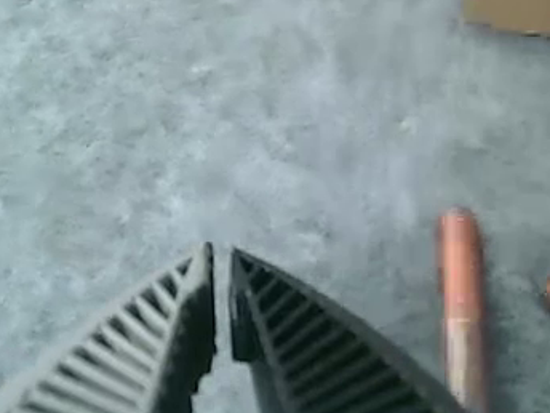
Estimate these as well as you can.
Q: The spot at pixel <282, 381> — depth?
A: 96 millimeters
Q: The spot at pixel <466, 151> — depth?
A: 183 millimeters
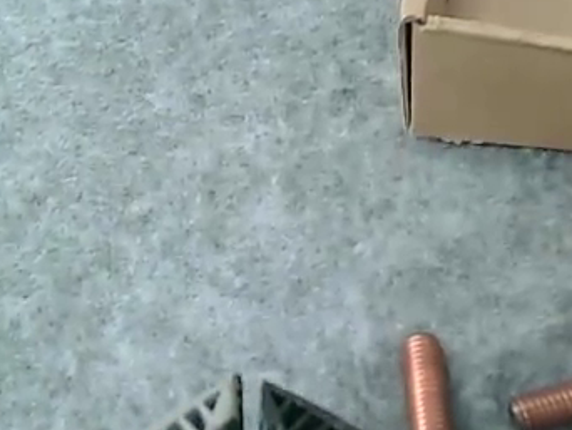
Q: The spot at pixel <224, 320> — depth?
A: 189 millimeters
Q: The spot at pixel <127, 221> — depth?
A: 212 millimeters
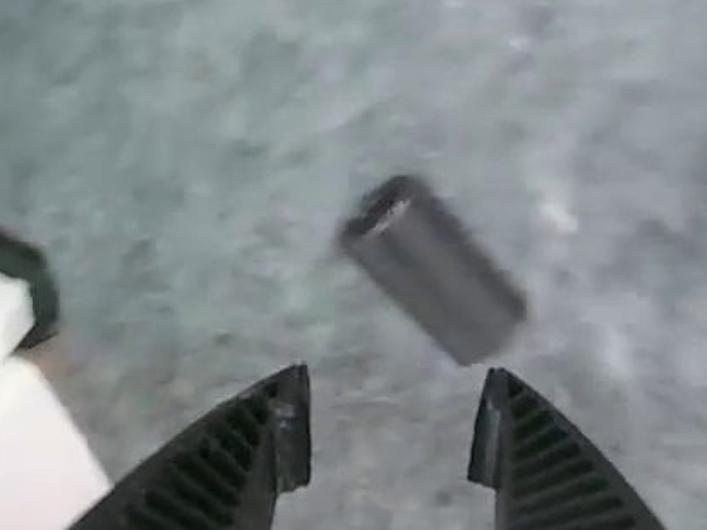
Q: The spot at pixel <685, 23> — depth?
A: 135 millimeters
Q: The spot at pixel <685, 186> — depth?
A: 148 millimeters
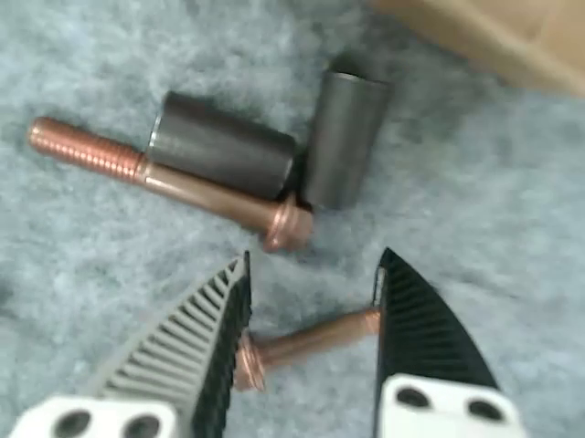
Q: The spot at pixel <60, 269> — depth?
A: 127 millimeters
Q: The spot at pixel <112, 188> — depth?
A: 119 millimeters
